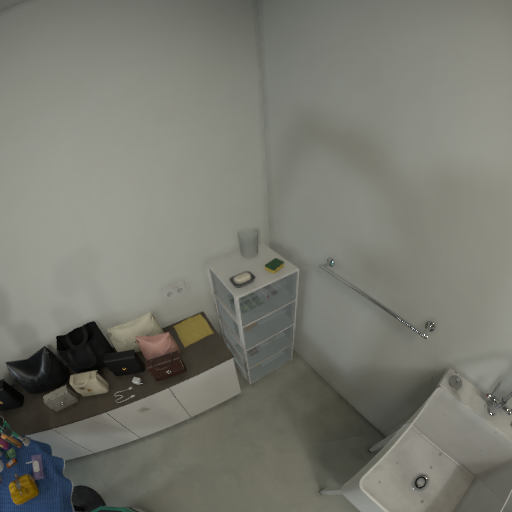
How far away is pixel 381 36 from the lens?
1.623ft

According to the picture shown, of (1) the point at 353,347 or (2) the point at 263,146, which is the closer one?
(1) the point at 353,347

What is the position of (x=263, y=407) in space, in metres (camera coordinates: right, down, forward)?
(0.051, 1.036, 1.436)

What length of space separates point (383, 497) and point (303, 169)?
1.513 metres

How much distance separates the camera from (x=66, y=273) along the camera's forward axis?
0.961 metres

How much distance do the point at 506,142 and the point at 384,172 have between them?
45.8 cm

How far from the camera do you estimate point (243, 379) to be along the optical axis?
5.377 feet

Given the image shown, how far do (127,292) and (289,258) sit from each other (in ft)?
3.213

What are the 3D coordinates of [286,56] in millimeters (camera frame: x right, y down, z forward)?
(145, -946, 872)

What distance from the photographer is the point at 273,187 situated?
4.503ft

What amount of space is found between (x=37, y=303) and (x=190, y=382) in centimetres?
95.6

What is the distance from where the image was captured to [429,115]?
0.518m

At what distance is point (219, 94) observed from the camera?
1013 mm

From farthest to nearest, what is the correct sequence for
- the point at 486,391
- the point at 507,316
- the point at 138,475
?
the point at 138,475, the point at 486,391, the point at 507,316

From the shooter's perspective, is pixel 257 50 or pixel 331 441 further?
pixel 331 441

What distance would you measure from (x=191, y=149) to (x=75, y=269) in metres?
0.841

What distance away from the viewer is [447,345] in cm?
69.1

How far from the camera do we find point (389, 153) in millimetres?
702

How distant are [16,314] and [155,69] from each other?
4.725 ft

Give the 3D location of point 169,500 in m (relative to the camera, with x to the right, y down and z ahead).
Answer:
(-0.513, 1.450, 0.843)

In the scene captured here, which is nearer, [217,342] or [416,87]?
[416,87]

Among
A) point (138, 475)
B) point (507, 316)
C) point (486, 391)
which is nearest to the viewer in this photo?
point (507, 316)

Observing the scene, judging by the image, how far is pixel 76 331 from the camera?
42.89 inches
